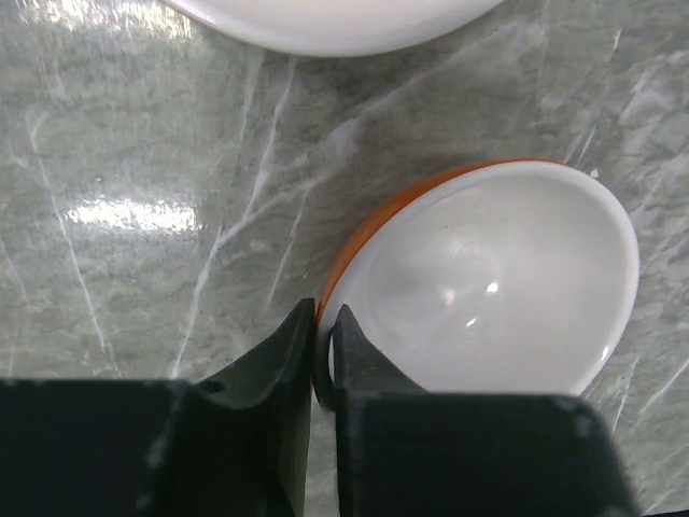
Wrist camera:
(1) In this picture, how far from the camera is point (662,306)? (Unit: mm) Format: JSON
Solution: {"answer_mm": 237}
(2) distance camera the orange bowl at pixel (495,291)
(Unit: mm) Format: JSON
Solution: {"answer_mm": 183}
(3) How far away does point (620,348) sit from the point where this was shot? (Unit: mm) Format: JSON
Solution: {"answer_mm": 244}
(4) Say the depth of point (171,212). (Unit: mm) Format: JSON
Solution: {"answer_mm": 168}
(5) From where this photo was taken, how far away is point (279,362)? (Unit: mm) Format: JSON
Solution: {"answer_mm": 90}
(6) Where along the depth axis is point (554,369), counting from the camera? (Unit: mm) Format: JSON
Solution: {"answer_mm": 169}
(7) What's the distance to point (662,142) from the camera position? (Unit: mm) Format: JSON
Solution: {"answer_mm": 196}
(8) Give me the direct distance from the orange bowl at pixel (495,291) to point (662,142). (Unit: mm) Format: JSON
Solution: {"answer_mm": 110}
